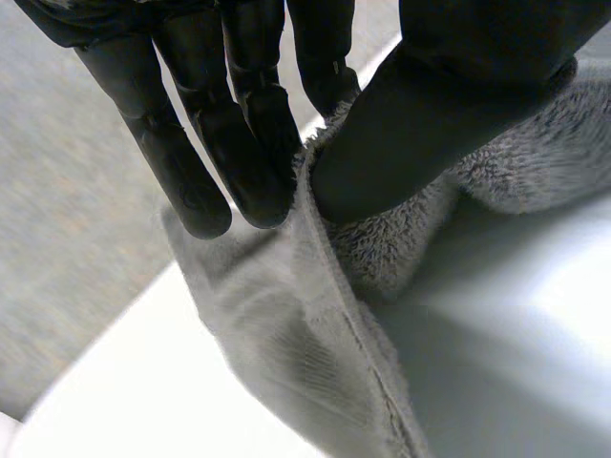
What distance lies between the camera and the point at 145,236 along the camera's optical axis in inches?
23.48

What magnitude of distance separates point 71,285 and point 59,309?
0.127ft

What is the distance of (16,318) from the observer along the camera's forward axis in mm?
532

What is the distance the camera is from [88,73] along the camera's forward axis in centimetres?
54.0

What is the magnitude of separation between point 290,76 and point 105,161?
0.345m

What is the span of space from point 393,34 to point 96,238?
2.219ft

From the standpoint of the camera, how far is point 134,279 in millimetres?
596

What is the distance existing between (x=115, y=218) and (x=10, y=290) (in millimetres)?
171

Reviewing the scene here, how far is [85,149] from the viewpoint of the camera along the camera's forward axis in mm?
547

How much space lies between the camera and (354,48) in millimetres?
726

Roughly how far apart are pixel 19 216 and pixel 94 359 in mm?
228

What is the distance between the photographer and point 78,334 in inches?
22.42

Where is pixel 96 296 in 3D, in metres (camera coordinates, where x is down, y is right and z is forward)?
(0.099, -0.324, 0.575)

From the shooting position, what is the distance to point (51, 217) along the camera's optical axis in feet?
1.762

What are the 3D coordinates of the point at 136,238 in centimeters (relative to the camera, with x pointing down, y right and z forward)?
(0.9, -26.8, 59.1)

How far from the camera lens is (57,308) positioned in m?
0.553

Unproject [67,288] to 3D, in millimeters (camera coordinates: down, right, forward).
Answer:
(85, -358, 556)

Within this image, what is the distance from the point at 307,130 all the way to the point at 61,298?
18.89 inches
